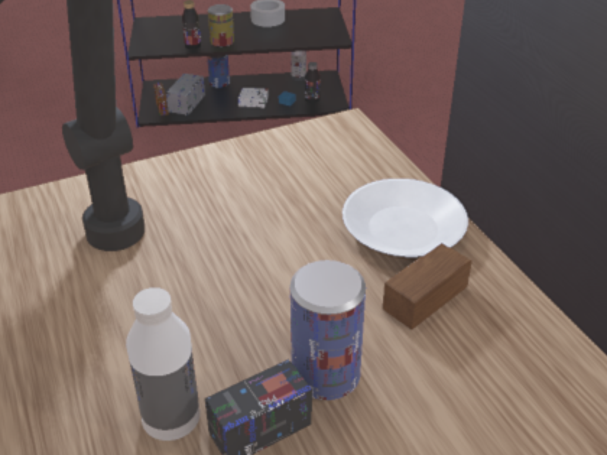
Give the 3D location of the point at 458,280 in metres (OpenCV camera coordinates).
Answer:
(0.163, 0.056, 0.808)

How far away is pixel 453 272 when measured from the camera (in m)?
0.79

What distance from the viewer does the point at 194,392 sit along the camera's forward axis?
67.2 centimetres

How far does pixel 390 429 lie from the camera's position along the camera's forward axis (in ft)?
2.27

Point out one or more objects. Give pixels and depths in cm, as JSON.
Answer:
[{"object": "plate", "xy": [403, 217], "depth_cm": 92.0}, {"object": "bottle", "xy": [162, 367], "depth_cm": 62.3}, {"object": "can", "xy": [327, 327], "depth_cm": 65.0}, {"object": "block", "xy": [427, 285], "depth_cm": 77.8}]

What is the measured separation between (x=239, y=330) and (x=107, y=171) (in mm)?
225

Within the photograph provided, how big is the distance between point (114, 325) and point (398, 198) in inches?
14.70

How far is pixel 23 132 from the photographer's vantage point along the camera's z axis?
236.6cm

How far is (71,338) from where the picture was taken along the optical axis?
776 millimetres

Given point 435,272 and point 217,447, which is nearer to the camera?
point 217,447

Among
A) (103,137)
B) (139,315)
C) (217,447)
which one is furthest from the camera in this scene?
(103,137)

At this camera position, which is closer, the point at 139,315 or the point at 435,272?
the point at 139,315

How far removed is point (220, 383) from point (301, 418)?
0.10 meters

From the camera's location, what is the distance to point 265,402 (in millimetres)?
653

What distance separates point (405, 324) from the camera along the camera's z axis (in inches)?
30.99

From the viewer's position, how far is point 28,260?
2.843 feet

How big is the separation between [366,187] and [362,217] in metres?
0.05

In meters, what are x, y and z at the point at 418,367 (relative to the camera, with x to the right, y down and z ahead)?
(0.111, 0.136, 0.748)
